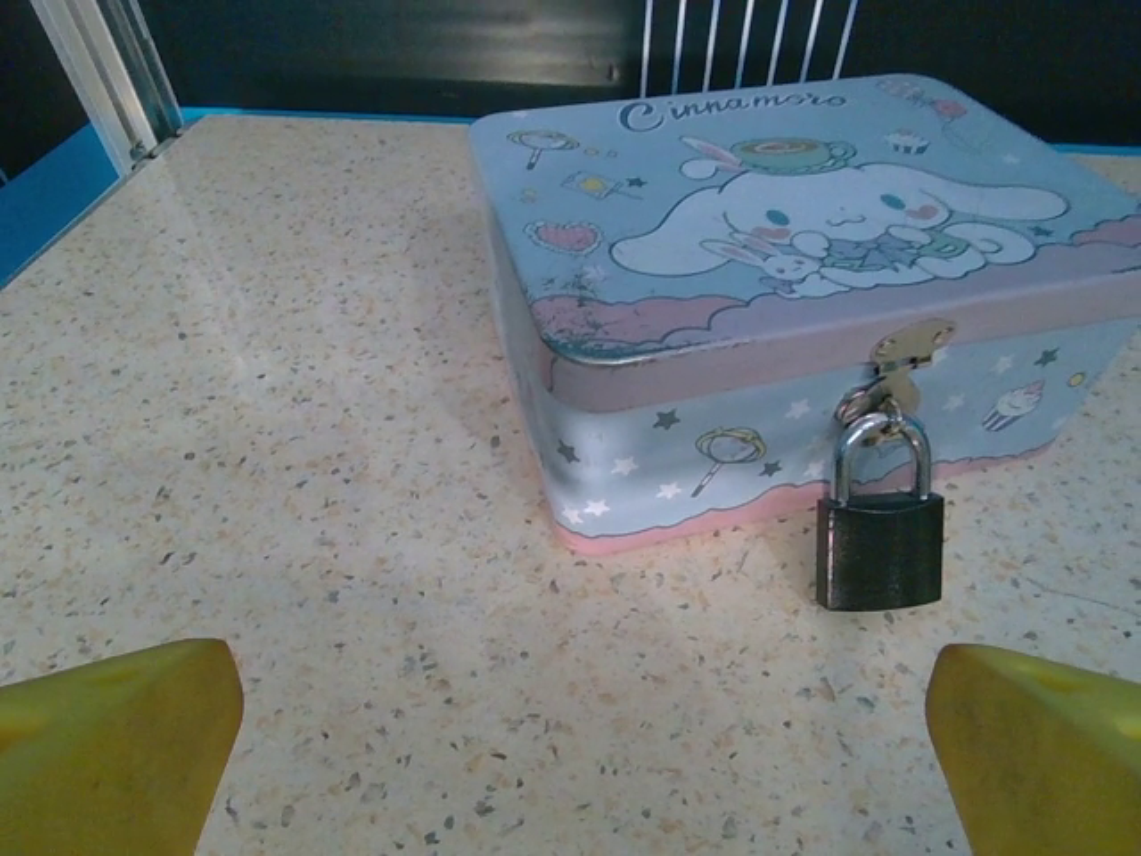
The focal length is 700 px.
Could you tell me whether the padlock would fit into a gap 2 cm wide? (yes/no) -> No.
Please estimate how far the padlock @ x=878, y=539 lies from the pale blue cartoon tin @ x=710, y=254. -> 8.3 cm.
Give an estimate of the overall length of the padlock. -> 5.0 cm.
